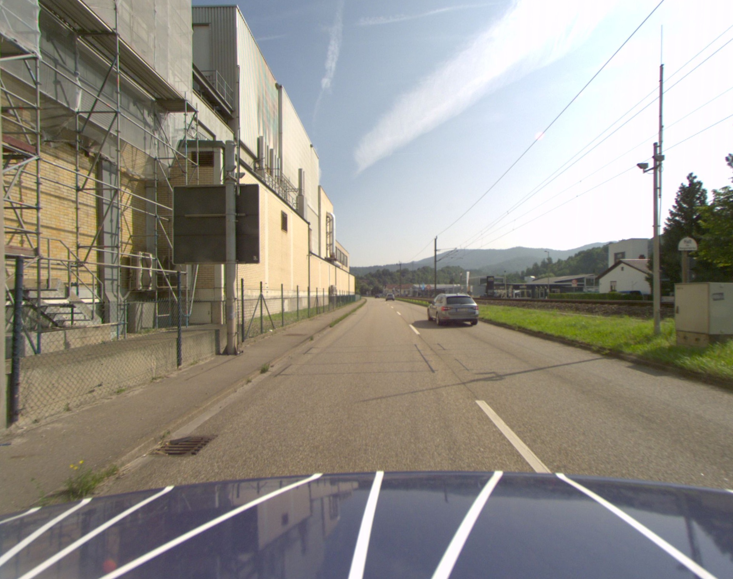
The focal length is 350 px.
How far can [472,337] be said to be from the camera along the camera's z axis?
12543 millimetres

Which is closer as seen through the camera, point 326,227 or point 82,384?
point 82,384

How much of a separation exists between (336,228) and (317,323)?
1242 inches

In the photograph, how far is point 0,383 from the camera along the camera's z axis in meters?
3.80

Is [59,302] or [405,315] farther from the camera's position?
[405,315]

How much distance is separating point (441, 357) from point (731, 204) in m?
31.1

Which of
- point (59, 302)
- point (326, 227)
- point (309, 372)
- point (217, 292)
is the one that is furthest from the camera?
point (326, 227)

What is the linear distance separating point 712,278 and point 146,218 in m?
45.9

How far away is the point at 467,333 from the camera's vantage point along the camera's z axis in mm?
13724

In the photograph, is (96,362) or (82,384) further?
(96,362)

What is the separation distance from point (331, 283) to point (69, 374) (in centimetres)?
3575

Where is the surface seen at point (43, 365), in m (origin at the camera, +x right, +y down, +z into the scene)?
(-4.66, 1.11, 5.26)

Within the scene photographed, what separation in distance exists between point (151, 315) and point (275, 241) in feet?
28.7

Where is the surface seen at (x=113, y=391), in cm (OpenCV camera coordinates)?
(-376, 152, 537)

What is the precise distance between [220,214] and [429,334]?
8607mm

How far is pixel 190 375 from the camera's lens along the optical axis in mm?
7335

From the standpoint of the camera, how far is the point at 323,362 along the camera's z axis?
8.80m

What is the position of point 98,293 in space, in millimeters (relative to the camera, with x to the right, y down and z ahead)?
(-8288, 121, 11276)

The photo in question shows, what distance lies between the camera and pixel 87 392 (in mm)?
4925

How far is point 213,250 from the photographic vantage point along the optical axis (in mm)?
8991

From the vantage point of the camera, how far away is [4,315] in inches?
152

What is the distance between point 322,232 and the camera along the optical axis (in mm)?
44517

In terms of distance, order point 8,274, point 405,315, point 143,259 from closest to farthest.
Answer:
point 8,274 < point 143,259 < point 405,315
